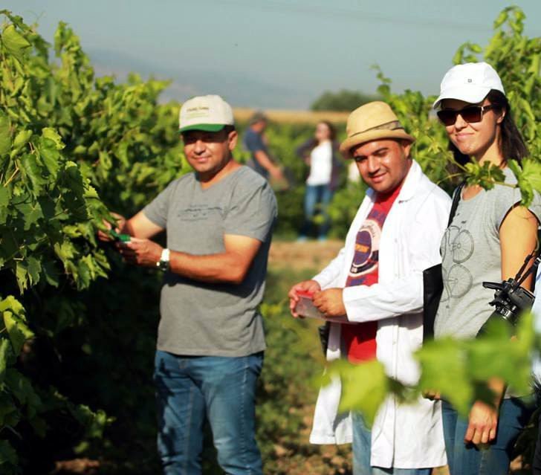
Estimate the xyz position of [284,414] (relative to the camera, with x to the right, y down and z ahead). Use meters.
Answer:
(0.09, 1.12, 10.97)

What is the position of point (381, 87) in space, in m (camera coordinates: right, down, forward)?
(0.53, -0.71, 8.21)

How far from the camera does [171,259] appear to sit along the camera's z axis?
6.70 meters

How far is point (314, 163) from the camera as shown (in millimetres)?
26324

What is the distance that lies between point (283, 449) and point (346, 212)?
47.7ft

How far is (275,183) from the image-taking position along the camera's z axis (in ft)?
89.1

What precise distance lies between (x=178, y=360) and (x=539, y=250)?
7.24 feet

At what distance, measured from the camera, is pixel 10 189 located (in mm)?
4775

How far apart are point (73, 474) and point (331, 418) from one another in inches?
130

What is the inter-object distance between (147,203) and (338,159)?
19.9 m

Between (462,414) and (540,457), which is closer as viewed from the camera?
(462,414)

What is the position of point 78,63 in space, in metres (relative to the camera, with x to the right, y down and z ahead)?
(-0.95, -0.86, 8.57)

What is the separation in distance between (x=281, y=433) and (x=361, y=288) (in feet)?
15.3

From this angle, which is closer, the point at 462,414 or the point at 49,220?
the point at 462,414

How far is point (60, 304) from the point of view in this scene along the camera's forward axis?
6.98 meters

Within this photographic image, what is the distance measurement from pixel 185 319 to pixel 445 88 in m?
1.83

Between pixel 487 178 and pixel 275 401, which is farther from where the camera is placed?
pixel 275 401

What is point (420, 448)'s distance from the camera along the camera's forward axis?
588 cm

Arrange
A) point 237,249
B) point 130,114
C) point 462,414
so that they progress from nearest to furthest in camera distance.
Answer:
point 462,414
point 237,249
point 130,114

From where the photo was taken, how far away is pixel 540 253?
4946mm

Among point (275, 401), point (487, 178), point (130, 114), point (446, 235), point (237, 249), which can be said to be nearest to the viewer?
point (487, 178)

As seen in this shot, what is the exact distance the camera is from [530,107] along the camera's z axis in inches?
284

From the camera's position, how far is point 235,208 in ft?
22.1
